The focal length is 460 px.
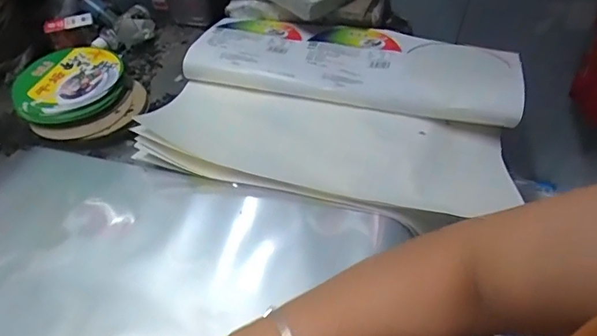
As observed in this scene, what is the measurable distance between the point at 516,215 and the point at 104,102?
21.07 inches

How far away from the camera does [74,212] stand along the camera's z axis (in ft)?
1.924

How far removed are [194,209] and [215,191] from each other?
1.49 inches

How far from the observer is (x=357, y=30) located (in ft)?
2.376

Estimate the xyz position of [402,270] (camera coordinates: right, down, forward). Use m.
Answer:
(0.077, 0.076, 0.339)

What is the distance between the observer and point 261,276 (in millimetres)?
580

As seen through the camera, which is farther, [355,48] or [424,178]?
[355,48]

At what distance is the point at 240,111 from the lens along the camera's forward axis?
25.57 inches

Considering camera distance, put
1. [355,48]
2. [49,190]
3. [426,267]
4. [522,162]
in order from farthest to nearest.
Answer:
[522,162]
[355,48]
[49,190]
[426,267]

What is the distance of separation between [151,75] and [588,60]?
29.38 inches

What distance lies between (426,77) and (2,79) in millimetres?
655

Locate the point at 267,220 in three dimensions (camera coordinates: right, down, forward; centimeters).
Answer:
(-3.8, 6.6, 57.0)

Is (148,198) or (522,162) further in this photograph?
(522,162)

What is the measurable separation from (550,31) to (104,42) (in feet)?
2.468

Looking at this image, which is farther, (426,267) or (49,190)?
(49,190)

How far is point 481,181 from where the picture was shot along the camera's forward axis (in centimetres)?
60.7

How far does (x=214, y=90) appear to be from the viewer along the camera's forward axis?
683mm

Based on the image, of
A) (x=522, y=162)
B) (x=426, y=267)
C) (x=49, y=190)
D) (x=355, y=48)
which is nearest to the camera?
(x=426, y=267)

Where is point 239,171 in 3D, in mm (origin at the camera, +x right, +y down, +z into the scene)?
(-70, 4, 546)

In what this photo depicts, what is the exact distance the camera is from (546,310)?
0.304 m

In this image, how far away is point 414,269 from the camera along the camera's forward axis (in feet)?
1.101

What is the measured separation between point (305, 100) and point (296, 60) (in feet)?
0.209

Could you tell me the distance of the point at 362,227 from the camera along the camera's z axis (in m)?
0.548
